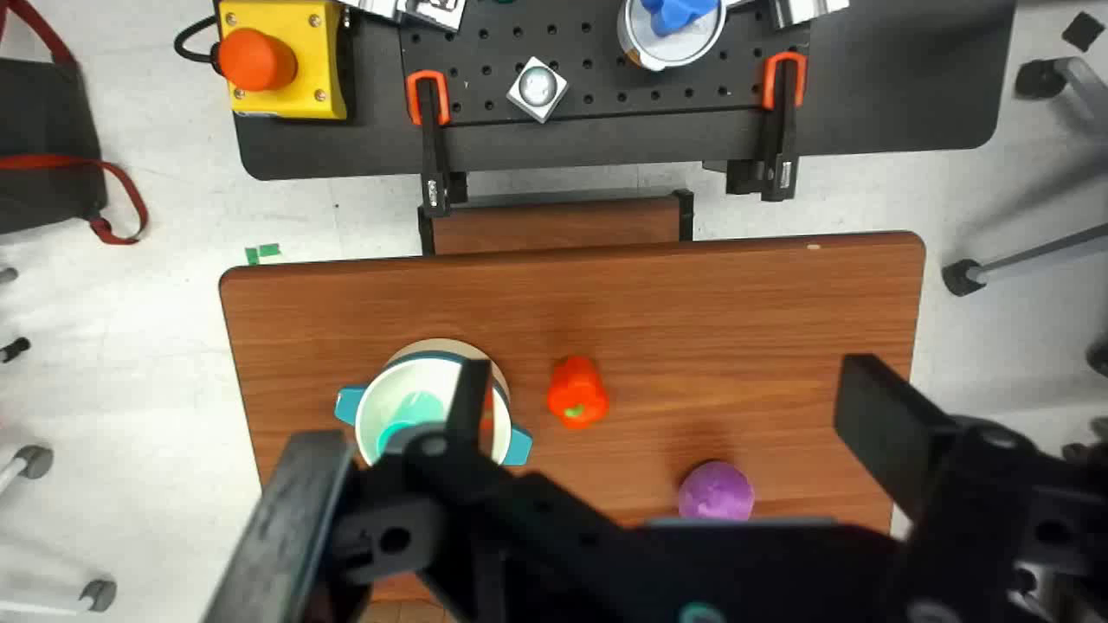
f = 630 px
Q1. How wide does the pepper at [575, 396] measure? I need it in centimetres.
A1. 4.8 centimetres

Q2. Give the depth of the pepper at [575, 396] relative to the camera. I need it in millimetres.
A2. 508 millimetres

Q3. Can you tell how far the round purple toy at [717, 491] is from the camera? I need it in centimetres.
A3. 55.3 centimetres

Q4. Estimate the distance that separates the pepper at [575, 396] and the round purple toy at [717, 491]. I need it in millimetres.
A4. 160 millimetres

